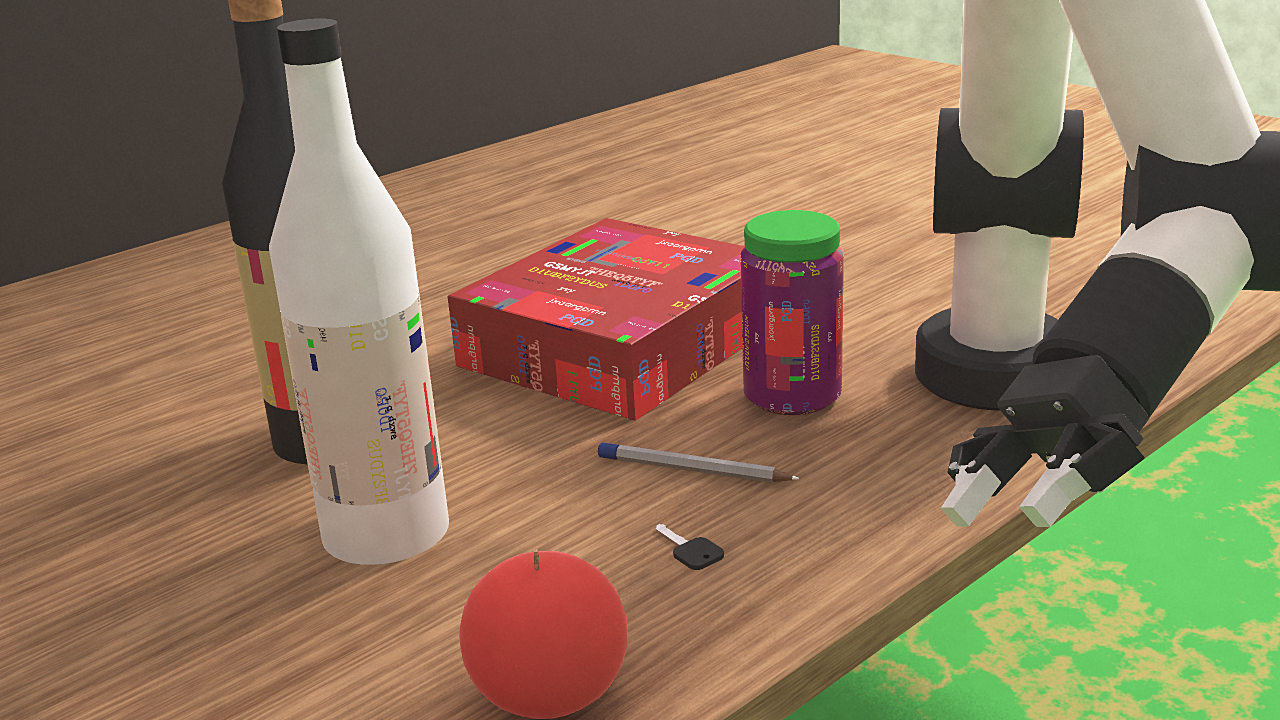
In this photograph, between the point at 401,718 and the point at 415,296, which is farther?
the point at 415,296

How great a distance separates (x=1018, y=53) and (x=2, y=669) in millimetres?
650

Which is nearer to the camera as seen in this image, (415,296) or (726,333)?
(415,296)

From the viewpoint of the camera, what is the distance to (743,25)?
5.806ft

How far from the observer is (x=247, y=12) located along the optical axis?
31.10 inches

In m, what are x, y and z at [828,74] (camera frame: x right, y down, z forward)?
(0.243, -0.368, 1.754)

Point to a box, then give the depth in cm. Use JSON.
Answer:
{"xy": [605, 316], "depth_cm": 94.3}

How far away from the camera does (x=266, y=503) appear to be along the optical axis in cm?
85.2

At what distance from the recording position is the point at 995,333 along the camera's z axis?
90.8cm

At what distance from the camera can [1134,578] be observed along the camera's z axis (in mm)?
2192

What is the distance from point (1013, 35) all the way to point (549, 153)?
79.7 centimetres

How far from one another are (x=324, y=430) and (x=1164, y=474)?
2068mm

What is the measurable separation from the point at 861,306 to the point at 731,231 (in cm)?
20.7

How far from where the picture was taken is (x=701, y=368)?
97.9 centimetres

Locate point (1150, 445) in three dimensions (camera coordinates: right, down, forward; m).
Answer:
(0.338, 0.057, 0.900)

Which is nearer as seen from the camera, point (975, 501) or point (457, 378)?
point (975, 501)

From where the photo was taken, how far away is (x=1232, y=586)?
7.083ft

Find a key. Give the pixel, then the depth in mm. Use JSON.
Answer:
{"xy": [692, 549], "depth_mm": 775}

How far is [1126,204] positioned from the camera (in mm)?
738
